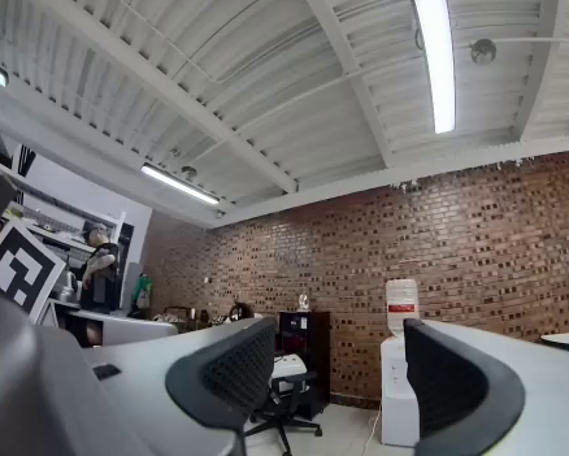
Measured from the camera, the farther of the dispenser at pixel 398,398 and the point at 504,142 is the point at 504,142.
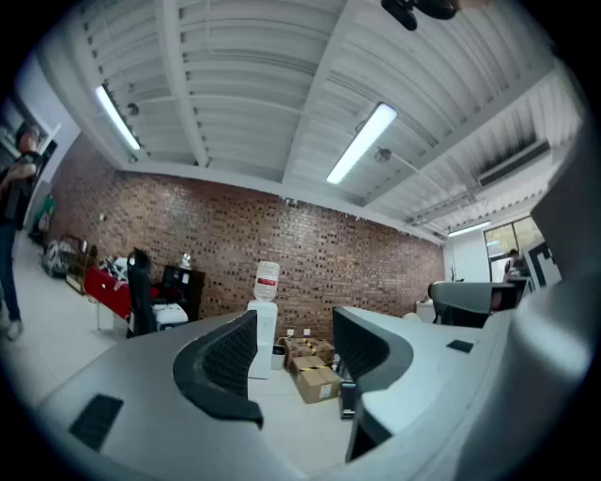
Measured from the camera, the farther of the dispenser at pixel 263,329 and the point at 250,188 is the point at 250,188.
